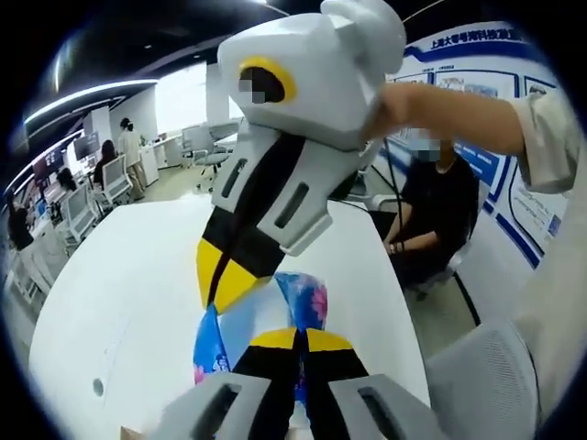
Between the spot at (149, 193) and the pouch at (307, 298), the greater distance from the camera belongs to the spot at (149, 193).
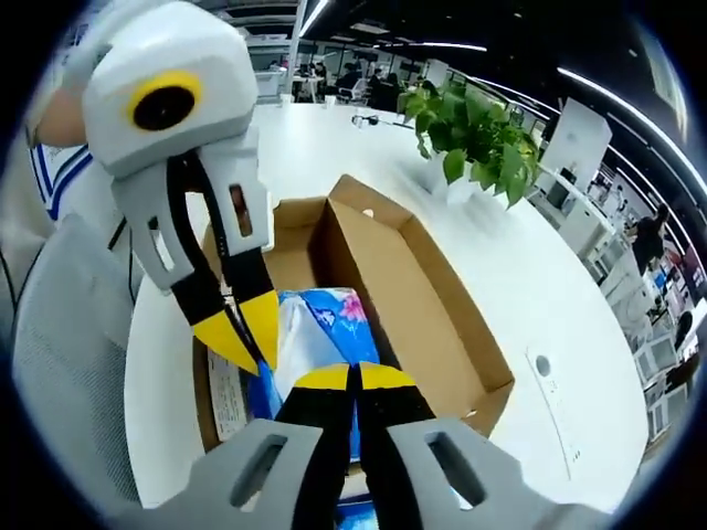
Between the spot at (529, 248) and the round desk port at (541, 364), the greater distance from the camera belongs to the spot at (529, 248).
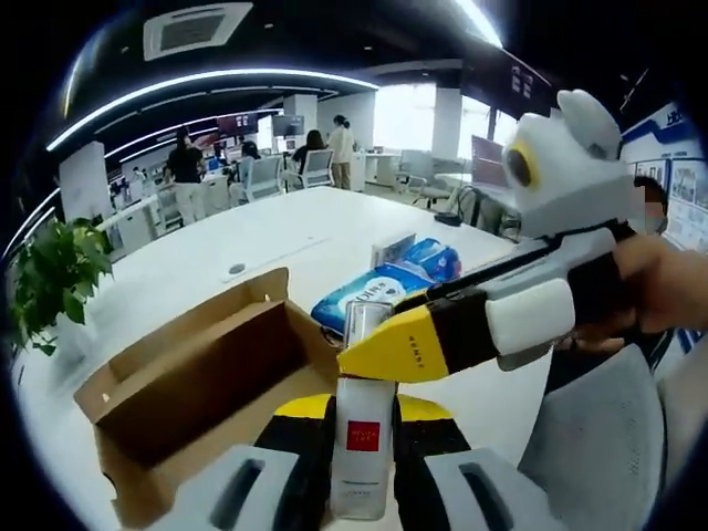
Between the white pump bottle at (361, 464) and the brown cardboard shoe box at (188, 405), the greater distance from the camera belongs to the brown cardboard shoe box.
